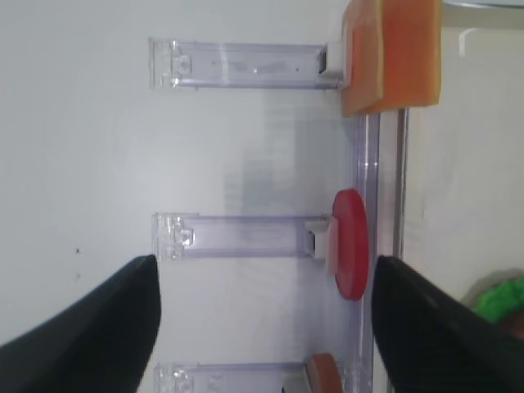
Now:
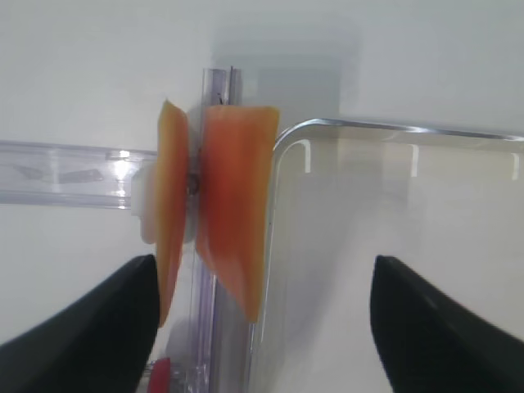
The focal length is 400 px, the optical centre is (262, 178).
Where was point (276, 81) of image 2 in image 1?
out of view
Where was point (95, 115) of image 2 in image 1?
[279, 24]
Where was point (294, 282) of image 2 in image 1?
[425, 145]
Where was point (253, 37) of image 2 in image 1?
out of view
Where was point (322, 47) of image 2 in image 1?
out of view
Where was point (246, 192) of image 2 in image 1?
[421, 21]
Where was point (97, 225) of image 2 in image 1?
[280, 105]
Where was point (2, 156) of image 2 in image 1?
[219, 57]
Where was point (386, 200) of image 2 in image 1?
[492, 77]
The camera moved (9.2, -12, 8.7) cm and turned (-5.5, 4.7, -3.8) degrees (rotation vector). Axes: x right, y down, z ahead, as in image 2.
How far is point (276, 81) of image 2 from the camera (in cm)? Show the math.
Same point in image 1: out of view, so can't triangulate
Depth by eye ≈ 23.6 cm
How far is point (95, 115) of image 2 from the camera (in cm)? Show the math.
Same point in image 1: (279, 24)
Lens distortion: small
Corrected for the turn = (279, 24) rotated by (5.5, -4.7, 3.8) degrees = (258, -21)
Parallax in x = 258 - 95 = 163 px
Pixels from centre = 258 - 262 = -4 px
Depth = (focal length * move right - pixels from centre * move ahead) / parallax = (400 * 9.2 - (-4) * 8.7) / 163 = (3680 - (-34.8)) / 163 = 3714.8 / 163 = 22.8 cm
